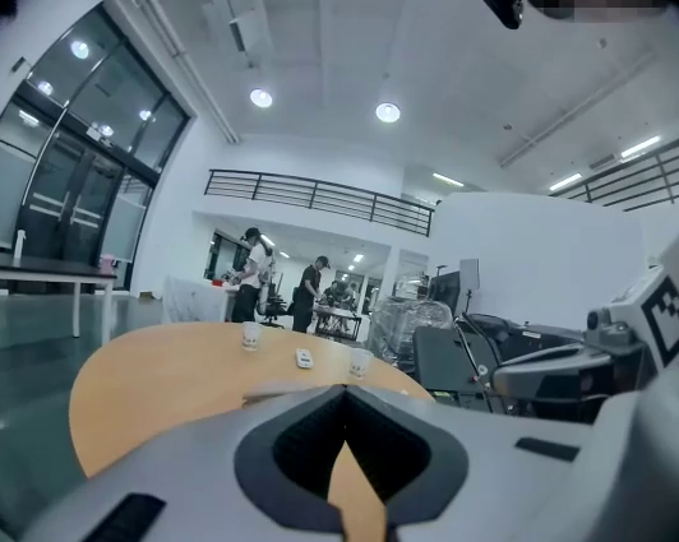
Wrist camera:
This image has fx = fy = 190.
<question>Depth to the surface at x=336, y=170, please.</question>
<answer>around 4.46 m</answer>
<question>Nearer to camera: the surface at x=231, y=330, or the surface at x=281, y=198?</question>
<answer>the surface at x=231, y=330</answer>
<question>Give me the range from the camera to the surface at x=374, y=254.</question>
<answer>around 4.80 m</answer>
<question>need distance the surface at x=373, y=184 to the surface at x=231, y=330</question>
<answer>around 4.55 m</answer>
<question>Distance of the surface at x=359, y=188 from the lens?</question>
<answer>around 4.40 m</answer>
